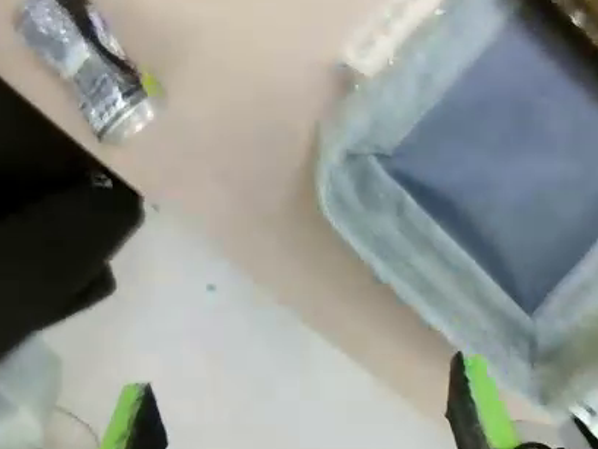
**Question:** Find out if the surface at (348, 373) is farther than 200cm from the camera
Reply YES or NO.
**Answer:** NO

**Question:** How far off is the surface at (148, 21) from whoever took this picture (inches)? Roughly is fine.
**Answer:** 13in

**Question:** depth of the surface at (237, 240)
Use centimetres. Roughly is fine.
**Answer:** 37cm

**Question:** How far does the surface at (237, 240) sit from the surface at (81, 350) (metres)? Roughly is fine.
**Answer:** 1.25m

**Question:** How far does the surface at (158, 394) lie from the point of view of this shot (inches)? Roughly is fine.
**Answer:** 56in

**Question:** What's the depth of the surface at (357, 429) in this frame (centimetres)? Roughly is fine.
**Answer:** 140cm

